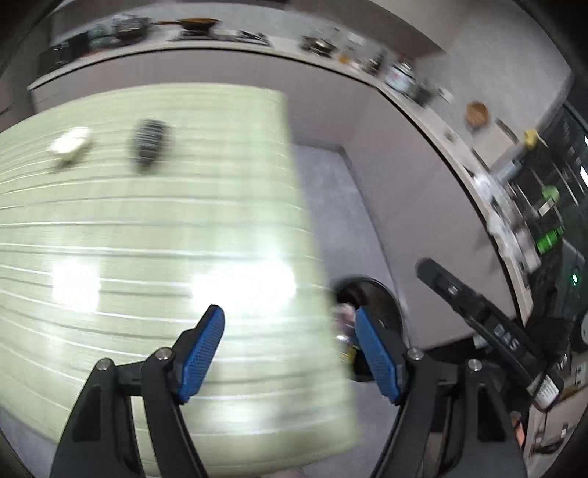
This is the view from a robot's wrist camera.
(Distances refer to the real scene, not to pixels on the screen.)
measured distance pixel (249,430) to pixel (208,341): 0.117 meters.
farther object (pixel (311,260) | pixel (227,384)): Pixel (311,260).
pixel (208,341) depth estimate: 0.091 meters.
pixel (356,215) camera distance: 1.617 meters.
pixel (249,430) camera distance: 0.140 meters.
